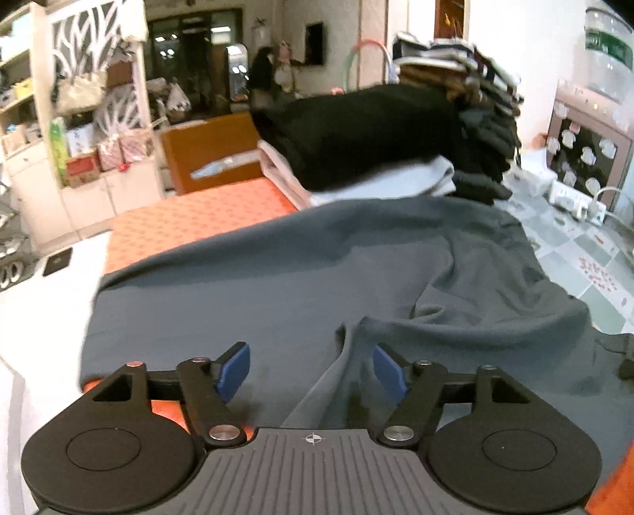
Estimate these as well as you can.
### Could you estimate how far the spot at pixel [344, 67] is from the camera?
2.863 meters

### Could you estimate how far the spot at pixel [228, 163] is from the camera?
0.588 meters

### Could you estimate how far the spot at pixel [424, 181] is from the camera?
0.410 meters

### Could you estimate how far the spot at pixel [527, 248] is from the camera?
0.341 meters

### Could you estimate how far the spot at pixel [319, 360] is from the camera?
0.237 meters

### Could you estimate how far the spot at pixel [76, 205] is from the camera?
1.622 meters

